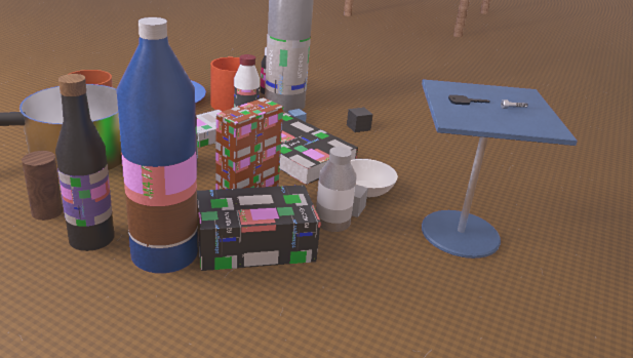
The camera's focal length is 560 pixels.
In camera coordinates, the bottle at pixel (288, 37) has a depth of 109.5 centimetres.
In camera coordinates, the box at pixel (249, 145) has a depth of 76.9 centimetres.
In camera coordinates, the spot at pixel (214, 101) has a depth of 115.3 centimetres.
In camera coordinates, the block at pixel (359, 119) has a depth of 110.7 centimetres.
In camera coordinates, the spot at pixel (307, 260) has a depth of 75.4 centimetres.
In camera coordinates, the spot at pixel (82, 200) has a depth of 69.5 centimetres.
